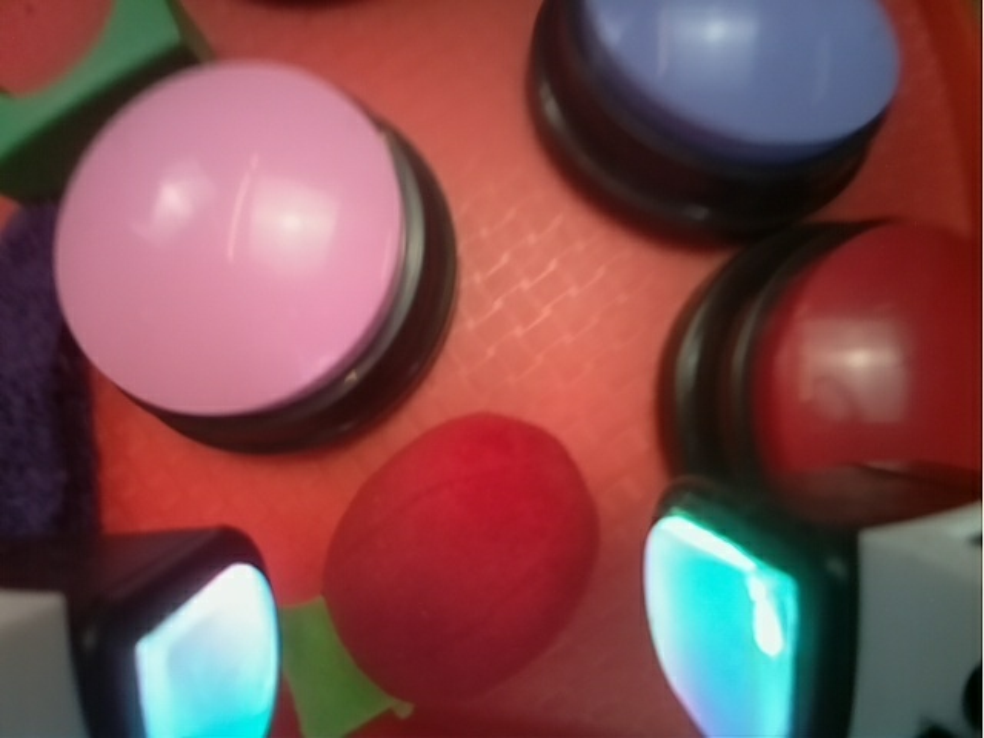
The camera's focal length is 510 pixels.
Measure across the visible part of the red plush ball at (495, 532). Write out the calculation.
True span ~ 5.1 cm
Edges: (347, 647), (577, 470)
Span in the image = sqrt((577 - 347)**2 + (647 - 470)**2) = 290 px
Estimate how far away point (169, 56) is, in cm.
10.5
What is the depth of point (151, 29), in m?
0.10
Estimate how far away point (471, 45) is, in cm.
13.1
